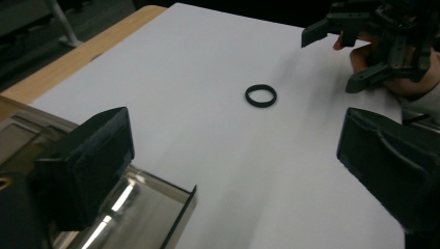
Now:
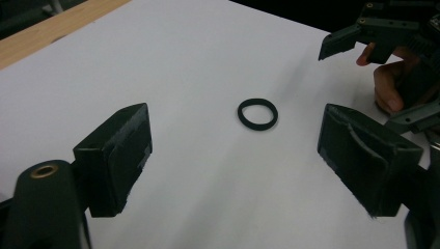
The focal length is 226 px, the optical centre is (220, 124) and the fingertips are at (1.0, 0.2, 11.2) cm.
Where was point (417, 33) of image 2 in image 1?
[369, 20]
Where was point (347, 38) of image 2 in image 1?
[319, 29]
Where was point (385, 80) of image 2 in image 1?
[358, 59]
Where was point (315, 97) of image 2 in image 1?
[307, 79]
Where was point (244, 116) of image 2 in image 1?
[250, 98]
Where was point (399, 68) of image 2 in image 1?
[367, 50]
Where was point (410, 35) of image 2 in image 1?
[365, 22]
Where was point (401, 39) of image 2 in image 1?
[359, 26]
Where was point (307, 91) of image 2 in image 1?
[299, 76]
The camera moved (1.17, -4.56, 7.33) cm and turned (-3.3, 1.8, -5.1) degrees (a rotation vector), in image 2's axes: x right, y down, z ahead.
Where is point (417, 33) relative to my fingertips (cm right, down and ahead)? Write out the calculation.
In image 1: (369, 20)
Lens distortion: small
Without the rotation = (369, 20) rotated by (3.3, -1.8, 5.1) degrees = (372, 20)
Disparity in x = 372 − 417 = -45 px
Pixels from centre = 372 − 220 = 152 px
Depth = (focal length × move right − pixels from centre × move ahead) / disparity = (226 × 1.17 − 152 × 7.33) / (-45) = (264.42 − 1114.16) / (-45) = -849.74 / (-45) = 18.9 cm
Right of the camera ≈ 16.7 cm
Down from the camera ≈ -7.6 cm
From the fingertips = (right, down, depth) − fingertips = (16.7, -7.6, 18.9) − (1.0, 0.2, 11.2) = (15.7, -7.8, 7.7) cm
Between the fingers? no
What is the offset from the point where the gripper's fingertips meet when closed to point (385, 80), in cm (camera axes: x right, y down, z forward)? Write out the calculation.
In image 1: (358, 59)
Lens distortion: small
Without the rotation = (358, 59) rotated by (3.3, -1.8, 5.1) degrees = (356, 58)
Disparity in x = 356 − 385 = -29 px
Pixels from centre = 356 − 220 = 136 px
Depth = (focal length × move right − pixels from centre × move ahead) / disparity = (226 × 1.17 − 136 × 7.33) / (-29) = (264.42 − 996.88) / (-29) = -732.46 / (-29) = 25.3 cm
Right of the camera ≈ 18.7 cm
Down from the camera ≈ -5.0 cm
From the fingertips = (right, down, depth) − fingertips = (18.7, -5.0, 25.3) − (1.0, 0.2, 11.2) = (17.7, -5.2, 14.1) cm
Between the fingers? no
